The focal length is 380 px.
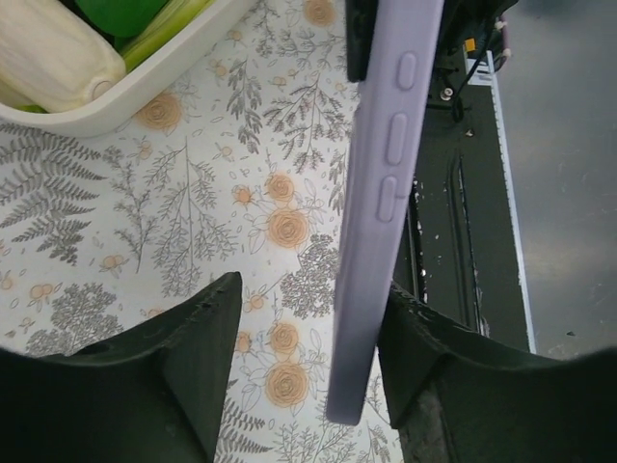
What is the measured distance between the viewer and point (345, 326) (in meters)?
0.106

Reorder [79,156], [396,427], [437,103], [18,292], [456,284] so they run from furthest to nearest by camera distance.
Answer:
[437,103] > [456,284] > [79,156] > [18,292] > [396,427]

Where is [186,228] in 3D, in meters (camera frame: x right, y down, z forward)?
(-0.116, -0.006, 0.352)

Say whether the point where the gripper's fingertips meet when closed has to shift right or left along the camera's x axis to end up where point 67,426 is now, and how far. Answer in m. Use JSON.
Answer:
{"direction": "left", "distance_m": 0.031}

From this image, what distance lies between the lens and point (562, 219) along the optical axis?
453 mm

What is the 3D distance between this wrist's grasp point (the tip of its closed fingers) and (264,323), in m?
0.215

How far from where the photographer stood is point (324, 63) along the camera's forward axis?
1.385 feet

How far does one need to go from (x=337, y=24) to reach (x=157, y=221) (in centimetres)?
30.4

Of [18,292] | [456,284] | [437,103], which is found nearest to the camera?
[18,292]

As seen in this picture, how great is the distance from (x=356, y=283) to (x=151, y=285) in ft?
0.930

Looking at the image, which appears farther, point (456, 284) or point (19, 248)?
point (456, 284)

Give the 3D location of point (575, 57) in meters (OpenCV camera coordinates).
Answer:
(0.365, -0.244, 0.511)

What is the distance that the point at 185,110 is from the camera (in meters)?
0.374

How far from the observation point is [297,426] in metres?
0.340

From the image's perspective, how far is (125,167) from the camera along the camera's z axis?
35.0 cm

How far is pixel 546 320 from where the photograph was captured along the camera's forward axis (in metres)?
0.419

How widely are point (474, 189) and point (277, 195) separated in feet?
0.750

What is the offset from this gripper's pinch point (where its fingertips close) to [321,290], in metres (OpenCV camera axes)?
(0.013, 0.035, 0.220)

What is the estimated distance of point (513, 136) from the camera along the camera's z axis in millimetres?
461

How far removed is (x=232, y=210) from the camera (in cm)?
36.5

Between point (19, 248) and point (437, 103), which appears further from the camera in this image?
point (437, 103)

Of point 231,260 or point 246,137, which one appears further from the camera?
point 246,137

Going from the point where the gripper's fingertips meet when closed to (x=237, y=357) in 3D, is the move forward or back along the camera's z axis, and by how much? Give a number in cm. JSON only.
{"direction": "forward", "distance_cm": 19.1}

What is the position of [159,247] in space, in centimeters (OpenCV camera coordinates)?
(-13.8, 1.1, 34.3)

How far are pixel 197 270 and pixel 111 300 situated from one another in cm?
7.6

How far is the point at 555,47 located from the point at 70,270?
64.0cm

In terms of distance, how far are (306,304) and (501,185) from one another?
272 millimetres
